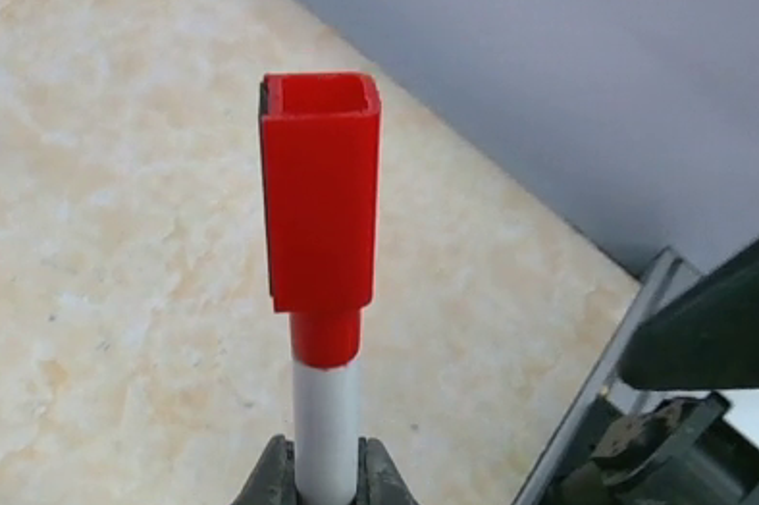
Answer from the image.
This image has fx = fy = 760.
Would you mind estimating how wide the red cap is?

11 mm

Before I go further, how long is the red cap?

33 mm

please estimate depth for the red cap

70 mm

